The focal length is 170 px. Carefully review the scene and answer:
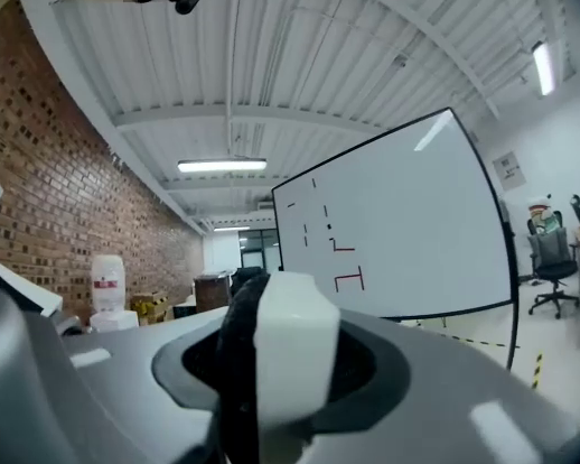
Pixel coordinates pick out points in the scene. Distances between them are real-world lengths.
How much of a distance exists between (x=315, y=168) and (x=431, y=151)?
2.111 ft

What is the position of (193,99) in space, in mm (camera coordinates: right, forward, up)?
(-1049, 1371, 1450)

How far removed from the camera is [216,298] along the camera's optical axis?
2047mm

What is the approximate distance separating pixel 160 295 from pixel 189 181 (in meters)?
2.238

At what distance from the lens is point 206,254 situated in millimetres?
4122

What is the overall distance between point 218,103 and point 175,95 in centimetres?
49.8

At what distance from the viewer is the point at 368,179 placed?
0.803 meters

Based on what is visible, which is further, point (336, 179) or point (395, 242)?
point (336, 179)

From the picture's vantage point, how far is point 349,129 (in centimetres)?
205.1

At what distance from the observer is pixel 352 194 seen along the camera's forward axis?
2.819ft

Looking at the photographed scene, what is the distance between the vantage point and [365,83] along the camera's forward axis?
149.0 centimetres

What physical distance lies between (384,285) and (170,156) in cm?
307.9

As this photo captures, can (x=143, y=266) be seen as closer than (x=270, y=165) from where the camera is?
Yes

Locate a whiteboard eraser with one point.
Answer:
[296,328]

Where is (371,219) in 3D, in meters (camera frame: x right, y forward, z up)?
(0.400, 0.792, 0.060)

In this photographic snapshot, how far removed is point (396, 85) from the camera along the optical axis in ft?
4.896

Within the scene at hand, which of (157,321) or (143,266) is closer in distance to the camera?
(157,321)

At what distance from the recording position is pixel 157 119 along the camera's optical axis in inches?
50.79
